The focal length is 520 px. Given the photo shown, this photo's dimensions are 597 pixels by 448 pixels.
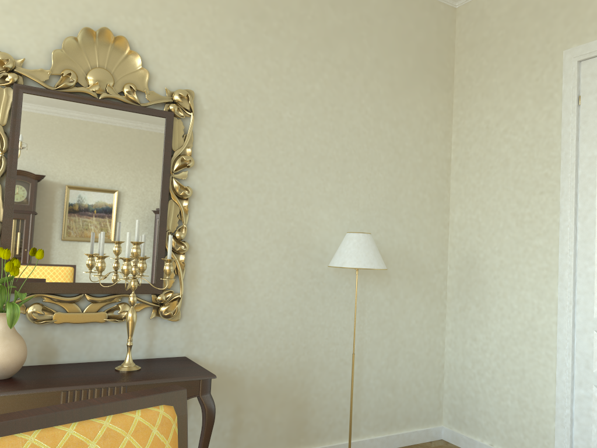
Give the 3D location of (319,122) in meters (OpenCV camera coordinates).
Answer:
(0.14, -0.70, 3.57)

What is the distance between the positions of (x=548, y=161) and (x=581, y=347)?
1.21 metres

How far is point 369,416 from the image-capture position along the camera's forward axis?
373cm

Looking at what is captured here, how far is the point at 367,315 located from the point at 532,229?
1281mm

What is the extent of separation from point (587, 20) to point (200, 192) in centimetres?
269

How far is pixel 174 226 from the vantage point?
3.00 m

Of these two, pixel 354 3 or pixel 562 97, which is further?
pixel 354 3

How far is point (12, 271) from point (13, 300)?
317 mm

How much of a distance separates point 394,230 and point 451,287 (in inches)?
27.9

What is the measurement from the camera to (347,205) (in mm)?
3676

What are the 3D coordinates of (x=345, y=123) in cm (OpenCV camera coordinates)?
(33, -71, 368)

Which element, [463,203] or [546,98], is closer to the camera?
[546,98]

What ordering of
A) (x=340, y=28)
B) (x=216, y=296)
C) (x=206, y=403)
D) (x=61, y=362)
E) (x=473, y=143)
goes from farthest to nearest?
(x=473, y=143) > (x=340, y=28) > (x=216, y=296) > (x=61, y=362) > (x=206, y=403)

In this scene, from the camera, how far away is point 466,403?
12.8ft

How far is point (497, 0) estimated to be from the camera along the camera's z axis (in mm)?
3933

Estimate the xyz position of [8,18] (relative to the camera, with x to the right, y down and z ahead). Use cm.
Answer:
(-147, -104, 263)

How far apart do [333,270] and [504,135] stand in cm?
161

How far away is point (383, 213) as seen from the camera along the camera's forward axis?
151 inches

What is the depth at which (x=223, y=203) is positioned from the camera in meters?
3.20

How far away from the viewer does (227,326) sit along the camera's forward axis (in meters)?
3.19

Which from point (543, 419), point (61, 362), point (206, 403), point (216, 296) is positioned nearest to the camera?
point (206, 403)

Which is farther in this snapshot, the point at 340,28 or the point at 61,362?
the point at 340,28

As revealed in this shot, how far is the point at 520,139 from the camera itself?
366cm
